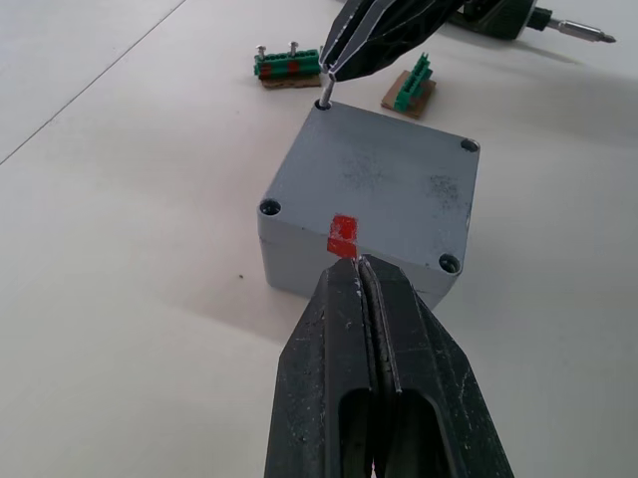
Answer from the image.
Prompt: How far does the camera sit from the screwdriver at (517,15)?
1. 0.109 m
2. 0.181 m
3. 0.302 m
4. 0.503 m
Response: 3.

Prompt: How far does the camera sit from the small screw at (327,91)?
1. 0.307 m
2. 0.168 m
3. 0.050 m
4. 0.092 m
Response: 2.

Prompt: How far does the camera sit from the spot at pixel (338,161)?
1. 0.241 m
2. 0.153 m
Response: 2.

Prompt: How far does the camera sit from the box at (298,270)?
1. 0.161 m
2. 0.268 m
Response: 1.

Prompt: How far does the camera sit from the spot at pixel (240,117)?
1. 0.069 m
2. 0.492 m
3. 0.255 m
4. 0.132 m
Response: 3.

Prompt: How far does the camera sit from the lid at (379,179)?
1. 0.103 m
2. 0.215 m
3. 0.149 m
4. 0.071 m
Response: 3.

